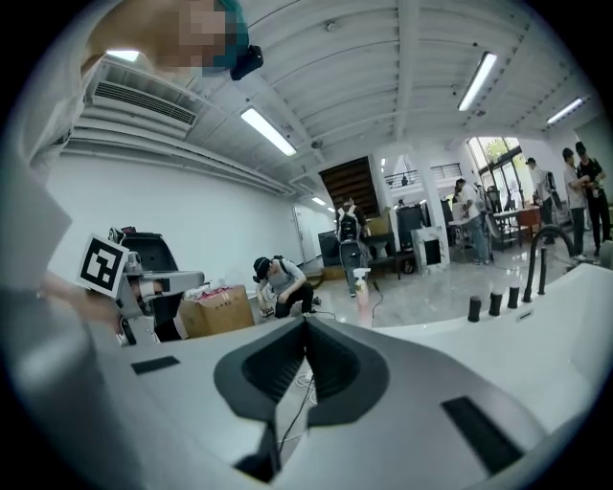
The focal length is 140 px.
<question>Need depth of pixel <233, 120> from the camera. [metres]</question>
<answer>About 1.54 meters</answer>
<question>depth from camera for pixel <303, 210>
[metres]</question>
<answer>About 5.45 meters</answer>
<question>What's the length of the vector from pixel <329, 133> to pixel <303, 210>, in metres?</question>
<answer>About 3.47 meters</answer>
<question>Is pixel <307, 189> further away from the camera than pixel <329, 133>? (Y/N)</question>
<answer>Y</answer>
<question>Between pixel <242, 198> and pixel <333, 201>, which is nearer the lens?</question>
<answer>Pixel <242, 198></answer>
